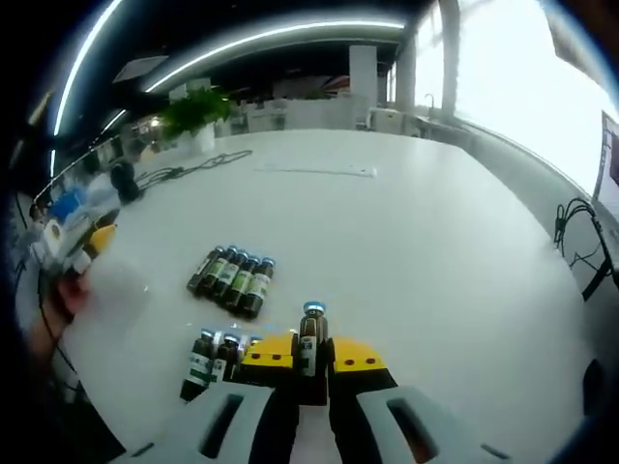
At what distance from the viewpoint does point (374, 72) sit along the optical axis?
3803mm

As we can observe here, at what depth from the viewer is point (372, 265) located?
0.223 meters

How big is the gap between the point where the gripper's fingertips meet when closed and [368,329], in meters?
0.053

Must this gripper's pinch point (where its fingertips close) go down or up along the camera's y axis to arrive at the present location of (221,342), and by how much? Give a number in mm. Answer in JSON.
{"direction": "down", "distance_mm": 32}

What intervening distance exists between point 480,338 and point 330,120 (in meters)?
1.310

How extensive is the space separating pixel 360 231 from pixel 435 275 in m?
0.115

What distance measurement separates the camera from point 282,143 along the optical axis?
721 mm

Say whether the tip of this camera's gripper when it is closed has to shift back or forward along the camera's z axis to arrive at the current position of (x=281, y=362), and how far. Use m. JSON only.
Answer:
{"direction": "back", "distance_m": 0.051}

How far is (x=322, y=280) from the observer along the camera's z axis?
0.686ft

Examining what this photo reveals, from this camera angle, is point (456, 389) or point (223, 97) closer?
point (456, 389)

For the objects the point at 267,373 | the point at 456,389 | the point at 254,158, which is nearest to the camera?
the point at 267,373

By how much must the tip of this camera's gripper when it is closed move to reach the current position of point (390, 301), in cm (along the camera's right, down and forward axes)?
(5.7, 0.6, 5.7)

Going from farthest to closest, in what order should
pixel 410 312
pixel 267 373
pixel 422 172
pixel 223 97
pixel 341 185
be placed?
pixel 223 97, pixel 422 172, pixel 341 185, pixel 410 312, pixel 267 373

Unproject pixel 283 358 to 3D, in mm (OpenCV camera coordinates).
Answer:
(-16, 54, 80)

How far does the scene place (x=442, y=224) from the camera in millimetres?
280

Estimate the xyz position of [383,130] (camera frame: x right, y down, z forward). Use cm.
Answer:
(88.8, -150.6, 248.9)

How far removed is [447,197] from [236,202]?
41.4 centimetres

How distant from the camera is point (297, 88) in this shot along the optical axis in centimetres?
424.8

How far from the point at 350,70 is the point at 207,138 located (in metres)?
5.159

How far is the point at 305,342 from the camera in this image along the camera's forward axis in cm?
10.9

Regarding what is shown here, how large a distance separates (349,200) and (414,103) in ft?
13.536

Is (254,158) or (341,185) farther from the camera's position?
(254,158)

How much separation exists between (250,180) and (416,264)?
386mm

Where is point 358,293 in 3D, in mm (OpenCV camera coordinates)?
(38, 54, 195)

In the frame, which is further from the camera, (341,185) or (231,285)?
(341,185)

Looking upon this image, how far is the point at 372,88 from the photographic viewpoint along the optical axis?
13.282 feet

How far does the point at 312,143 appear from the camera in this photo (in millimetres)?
683
